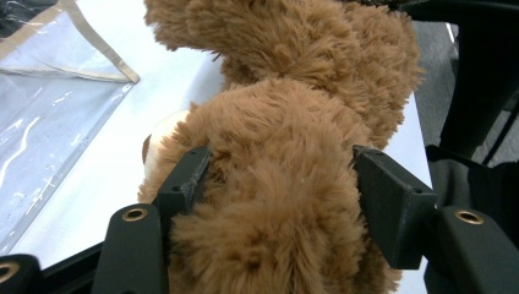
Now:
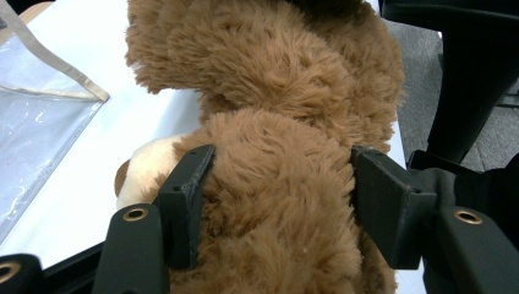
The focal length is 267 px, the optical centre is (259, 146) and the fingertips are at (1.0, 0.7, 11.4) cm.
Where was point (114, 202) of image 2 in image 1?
[141, 168]
